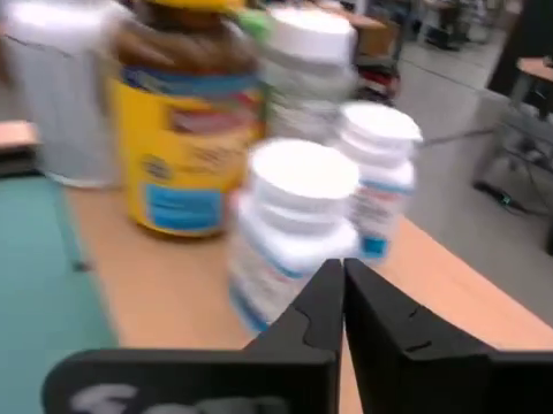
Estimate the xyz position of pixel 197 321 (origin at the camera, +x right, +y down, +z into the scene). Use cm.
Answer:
(-3.6, 5.3, 17.5)

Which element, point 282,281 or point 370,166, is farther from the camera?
point 370,166

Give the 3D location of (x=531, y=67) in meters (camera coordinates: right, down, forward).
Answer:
(1.384, -0.760, 1.899)

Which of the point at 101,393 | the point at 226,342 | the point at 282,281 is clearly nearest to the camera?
the point at 101,393

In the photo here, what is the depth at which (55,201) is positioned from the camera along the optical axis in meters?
0.449

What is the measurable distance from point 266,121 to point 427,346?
0.179m

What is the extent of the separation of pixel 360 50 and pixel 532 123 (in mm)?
1528

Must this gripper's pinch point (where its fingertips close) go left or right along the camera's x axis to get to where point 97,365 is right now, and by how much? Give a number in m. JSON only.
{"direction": "left", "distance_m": 0.036}

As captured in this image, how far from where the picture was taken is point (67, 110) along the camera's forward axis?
8.08 inches

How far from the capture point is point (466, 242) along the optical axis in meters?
1.931

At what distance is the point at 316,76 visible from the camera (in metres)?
0.202

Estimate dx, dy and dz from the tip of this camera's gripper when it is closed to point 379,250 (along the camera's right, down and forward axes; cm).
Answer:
(4.0, 0.6, 10.0)

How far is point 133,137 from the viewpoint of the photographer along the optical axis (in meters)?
0.177

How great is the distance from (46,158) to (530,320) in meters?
0.294

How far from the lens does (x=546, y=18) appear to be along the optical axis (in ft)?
9.659

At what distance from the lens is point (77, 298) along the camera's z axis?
0.350 metres

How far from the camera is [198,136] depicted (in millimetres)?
174

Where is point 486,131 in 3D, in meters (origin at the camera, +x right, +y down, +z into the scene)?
(1.952, -0.701, 3.293)

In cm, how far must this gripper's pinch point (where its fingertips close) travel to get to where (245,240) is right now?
4.6

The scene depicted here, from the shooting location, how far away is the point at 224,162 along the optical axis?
188 mm

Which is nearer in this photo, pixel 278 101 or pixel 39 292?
pixel 278 101

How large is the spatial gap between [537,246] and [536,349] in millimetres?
2229

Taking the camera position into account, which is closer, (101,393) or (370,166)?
(101,393)

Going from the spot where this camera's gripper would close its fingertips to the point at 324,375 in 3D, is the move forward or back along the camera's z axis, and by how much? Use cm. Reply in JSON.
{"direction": "back", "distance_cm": 7.4}

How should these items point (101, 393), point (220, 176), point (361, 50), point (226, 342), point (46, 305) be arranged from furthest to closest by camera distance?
point (361, 50)
point (46, 305)
point (220, 176)
point (226, 342)
point (101, 393)

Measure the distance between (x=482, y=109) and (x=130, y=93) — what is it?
14.392ft

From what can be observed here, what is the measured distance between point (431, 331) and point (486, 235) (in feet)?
7.419
